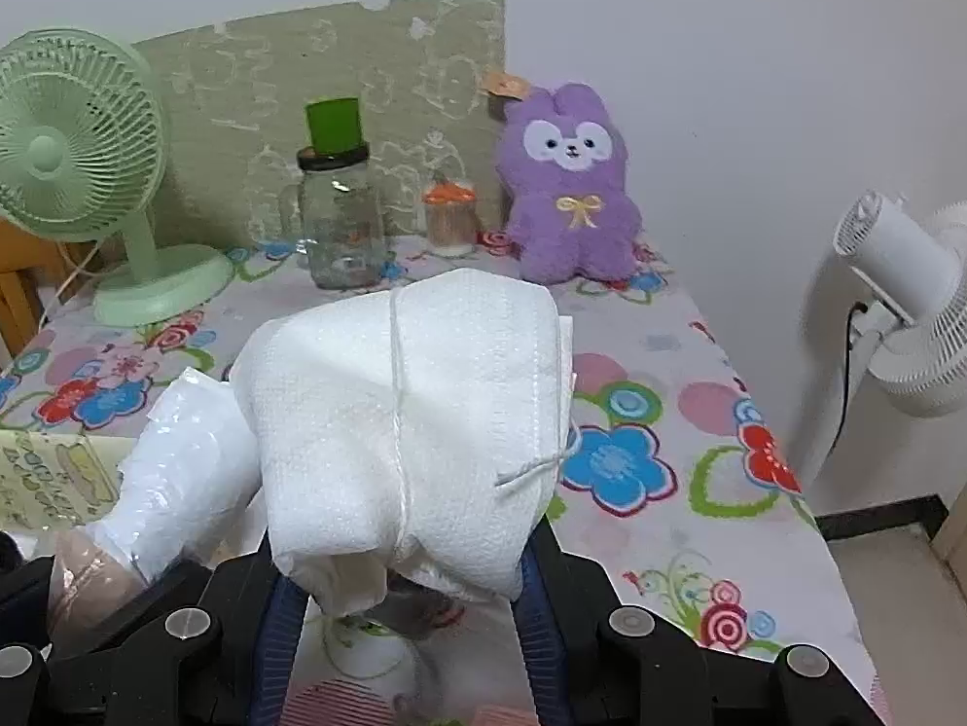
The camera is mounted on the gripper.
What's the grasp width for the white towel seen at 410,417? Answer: About 57 millimeters.
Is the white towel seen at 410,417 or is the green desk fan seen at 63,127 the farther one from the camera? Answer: The green desk fan.
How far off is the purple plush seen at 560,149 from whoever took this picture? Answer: About 563 millimeters.
